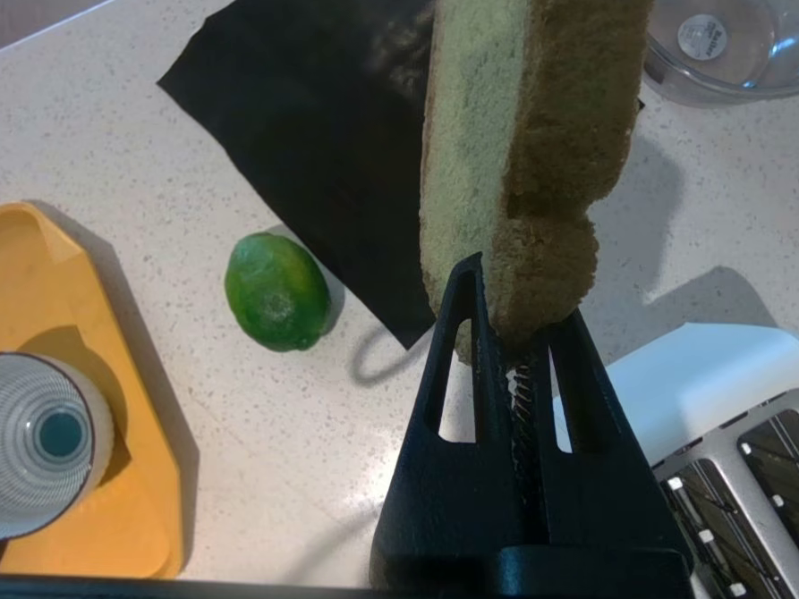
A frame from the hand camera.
Held up as a printed transparency and seen from its reverse side, which side of the toaster would the lime be on, right or left?
[A] left
[B] right
Answer: [B]
Would the lime appear on the left or right if this photo were shown unmirrored?
[A] left
[B] right
Answer: [A]
If one sentence says the toaster is not left of centre and another says the toaster is not right of centre, which sentence is correct, the first or the second?
[A] the first
[B] the second
Answer: [A]
Suppose you skip the lime except when it is nearer the camera than the toaster. Do you skip the lime?
[A] no
[B] yes
Answer: [B]
Starting a slow downward pan at the top of the picture, which would a viewer see before the other: the lime or the toaster?
[A] the lime
[B] the toaster
Answer: [A]
